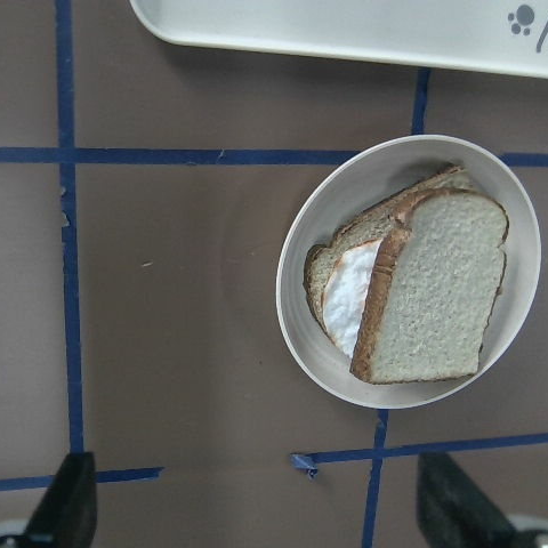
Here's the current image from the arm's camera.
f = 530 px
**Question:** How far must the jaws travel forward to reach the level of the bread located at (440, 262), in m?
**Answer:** 0.204 metres

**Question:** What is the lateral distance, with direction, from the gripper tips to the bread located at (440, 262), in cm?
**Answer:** right 14.0 centimetres

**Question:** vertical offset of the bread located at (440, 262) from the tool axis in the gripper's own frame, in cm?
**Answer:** up 4.4 centimetres

